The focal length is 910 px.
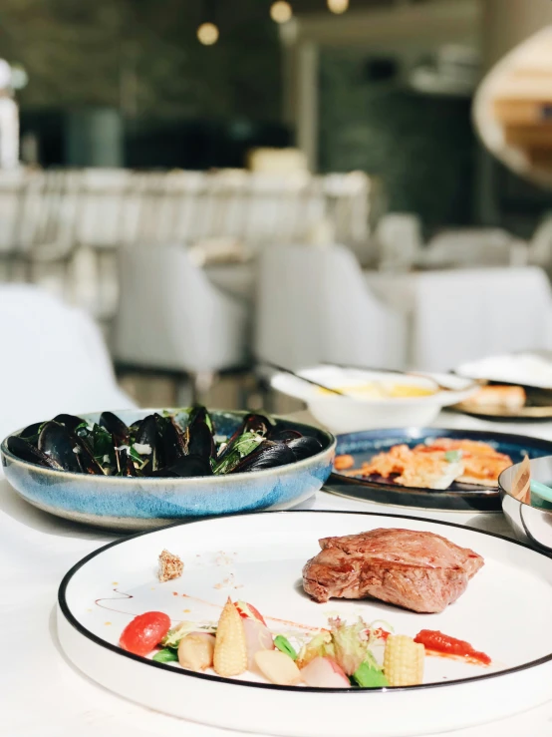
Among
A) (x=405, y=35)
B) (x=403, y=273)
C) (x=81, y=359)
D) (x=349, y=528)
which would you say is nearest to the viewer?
(x=349, y=528)

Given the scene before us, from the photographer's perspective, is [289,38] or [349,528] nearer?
[349,528]

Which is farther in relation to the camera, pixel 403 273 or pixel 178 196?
pixel 178 196

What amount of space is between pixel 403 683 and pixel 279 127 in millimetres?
9198

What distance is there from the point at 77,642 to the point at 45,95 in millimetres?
7417

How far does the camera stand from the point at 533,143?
8.85 metres

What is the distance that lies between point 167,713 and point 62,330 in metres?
1.22

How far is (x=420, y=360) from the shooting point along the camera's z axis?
10.3 ft

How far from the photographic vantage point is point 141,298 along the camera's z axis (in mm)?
3559

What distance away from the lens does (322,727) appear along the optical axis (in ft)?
1.29

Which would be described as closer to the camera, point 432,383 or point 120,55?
point 432,383

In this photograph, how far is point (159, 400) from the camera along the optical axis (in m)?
3.84

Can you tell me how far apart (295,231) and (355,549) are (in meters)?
6.56

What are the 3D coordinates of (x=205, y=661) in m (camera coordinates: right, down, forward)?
(-0.03, 0.14, 0.45)

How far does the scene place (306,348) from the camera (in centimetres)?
332

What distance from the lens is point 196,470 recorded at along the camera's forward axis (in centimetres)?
65

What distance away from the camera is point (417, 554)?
550mm

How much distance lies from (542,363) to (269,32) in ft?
28.9

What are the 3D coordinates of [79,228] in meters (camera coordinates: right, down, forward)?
(-1.24, -0.88, 5.76)

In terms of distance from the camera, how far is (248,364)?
11.8 ft

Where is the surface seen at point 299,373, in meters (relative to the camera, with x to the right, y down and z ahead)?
(0.03, 0.01, 1.15)

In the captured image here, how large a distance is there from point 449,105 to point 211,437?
36.5 ft

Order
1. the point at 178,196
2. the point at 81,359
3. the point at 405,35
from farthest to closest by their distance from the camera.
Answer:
the point at 405,35 > the point at 178,196 > the point at 81,359
